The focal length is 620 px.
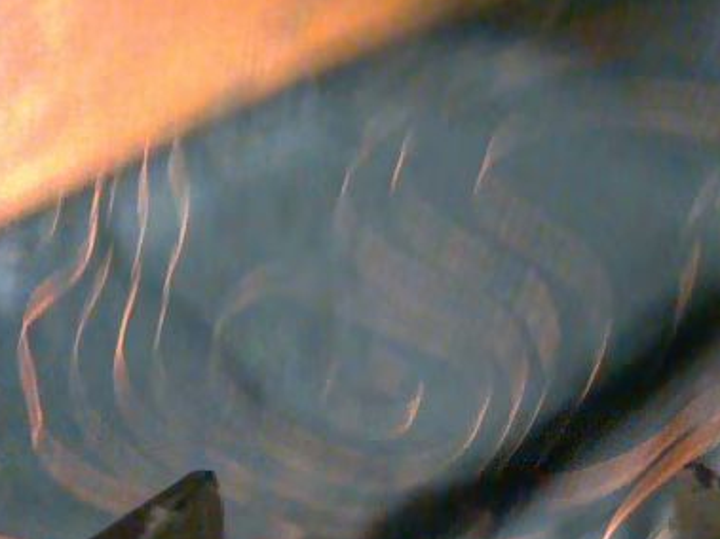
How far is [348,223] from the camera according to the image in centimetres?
18.2

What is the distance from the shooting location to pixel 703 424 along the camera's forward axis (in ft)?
0.538

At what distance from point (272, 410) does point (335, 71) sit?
108 millimetres

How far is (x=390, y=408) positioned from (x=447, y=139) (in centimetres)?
8.4

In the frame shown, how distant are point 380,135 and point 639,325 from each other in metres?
0.090

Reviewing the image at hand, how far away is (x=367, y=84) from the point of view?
171 millimetres

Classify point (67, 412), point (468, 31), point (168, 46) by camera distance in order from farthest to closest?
point (67, 412) → point (168, 46) → point (468, 31)

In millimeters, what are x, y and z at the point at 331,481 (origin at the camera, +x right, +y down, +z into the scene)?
(-9, 70, 205)

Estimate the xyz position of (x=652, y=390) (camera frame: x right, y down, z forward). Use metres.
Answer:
(0.084, 0.035, 0.166)

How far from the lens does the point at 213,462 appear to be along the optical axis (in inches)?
8.54

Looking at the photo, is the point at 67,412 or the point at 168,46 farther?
the point at 67,412

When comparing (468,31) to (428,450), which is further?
(428,450)

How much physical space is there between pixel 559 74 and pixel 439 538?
14.8cm

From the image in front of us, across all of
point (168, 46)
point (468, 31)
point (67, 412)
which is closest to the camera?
point (468, 31)

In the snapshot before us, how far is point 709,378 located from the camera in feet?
0.527

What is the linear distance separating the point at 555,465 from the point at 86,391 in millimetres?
160

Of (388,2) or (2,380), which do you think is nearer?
(388,2)

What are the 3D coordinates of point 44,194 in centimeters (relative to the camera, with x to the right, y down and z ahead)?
(-9.9, -2.3, 21.0)

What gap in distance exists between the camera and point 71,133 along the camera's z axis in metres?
0.202

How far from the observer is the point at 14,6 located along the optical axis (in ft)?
0.647

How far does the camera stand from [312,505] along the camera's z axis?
0.688 feet

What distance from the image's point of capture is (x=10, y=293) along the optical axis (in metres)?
0.224
